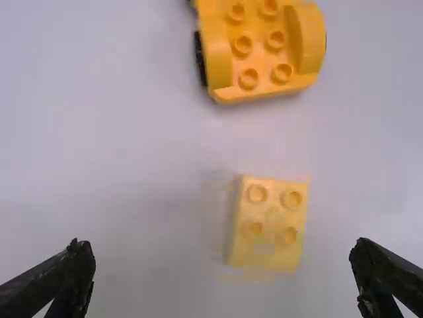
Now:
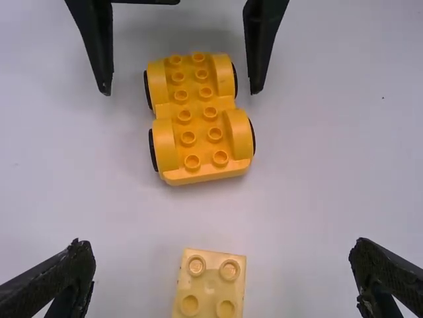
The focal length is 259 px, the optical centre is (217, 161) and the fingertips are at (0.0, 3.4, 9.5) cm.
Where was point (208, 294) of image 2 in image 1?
[271, 221]
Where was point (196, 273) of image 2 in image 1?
[258, 202]
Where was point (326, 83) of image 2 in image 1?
out of view
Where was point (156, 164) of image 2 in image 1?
[206, 79]
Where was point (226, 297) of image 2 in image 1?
[289, 224]
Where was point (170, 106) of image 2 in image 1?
[219, 0]
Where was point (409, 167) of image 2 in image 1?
out of view
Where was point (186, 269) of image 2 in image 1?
[246, 198]
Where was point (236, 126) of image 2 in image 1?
[307, 31]
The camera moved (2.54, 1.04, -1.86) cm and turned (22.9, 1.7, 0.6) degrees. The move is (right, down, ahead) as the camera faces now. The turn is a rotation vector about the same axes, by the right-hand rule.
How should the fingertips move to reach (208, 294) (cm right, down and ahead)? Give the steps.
Same point in image 1: (271, 221)
Lens distortion: small
Corrected for the turn = (271, 221) rotated by (-22.9, -1.7, -0.6) degrees = (274, 347)
Shift in x = 274 − 208 = 66 px
Pixels from centre = 274 − 217 = 57 px
Depth = (focal length × move right − pixels from centre × move ahead) ÷ shift = (259 × 2.54 − 57 × (-1.86)) ÷ 66 = (657.86 − (-106.02)) ÷ 66 = 763.88 ÷ 66 = 11.6 cm
Right of the camera = (x − centre x) × depth ÷ focal length = (208 − 217) × 11.6 ÷ 259 = -0.4 cm
Down from the camera = (y − centre y) × depth ÷ focal length = (294 − 161) × 11.6 ÷ 259 = 6.0 cm
Offset = (right, down, depth) − fingertips = (-0.4, 6.0, 11.6) − (0.0, 3.4, 9.5) = (-0.4, 2.6, 2.1) cm
Is that point where the fingertips would close? no
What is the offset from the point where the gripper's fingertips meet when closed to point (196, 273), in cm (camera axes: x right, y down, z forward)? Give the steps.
Same point in image 1: (258, 202)
Lens distortion: small
Corrected for the turn = (258, 202) rotated by (-22.9, -1.7, -0.6) degrees = (257, 321)
Shift in x = 257 − 196 = 61 px
Pixels from centre = 257 − 217 = 40 px
Depth = (focal length × move right − pixels from centre × move ahead) ÷ shift = (259 × 2.54 − 40 × (-1.86)) ÷ 61 = (657.86 − (-74.4)) ÷ 61 = 732.26 ÷ 61 = 12.0 cm
Right of the camera = (x − centre x) × depth ÷ focal length = (196 − 217) × 12.0 ÷ 259 = -1.0 cm
Down from the camera = (y − centre y) × depth ÷ focal length = (273 − 161) × 12.0 ÷ 259 = 5.2 cm
Offset = (right, down, depth) − fingertips = (-1.0, 5.2, 12.0) − (0.0, 3.4, 9.5) = (-1.0, 1.8, 2.5) cm
Is that point where the fingertips would close? no
